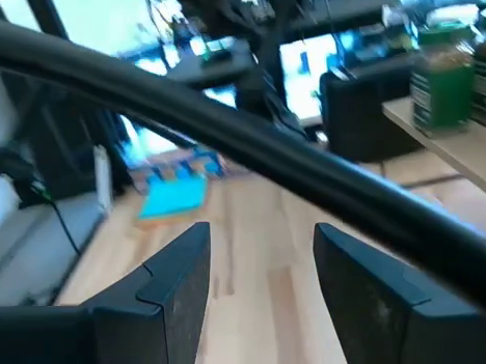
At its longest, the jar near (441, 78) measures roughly ten centimetres.
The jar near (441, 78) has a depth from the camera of thirty-two centimetres.
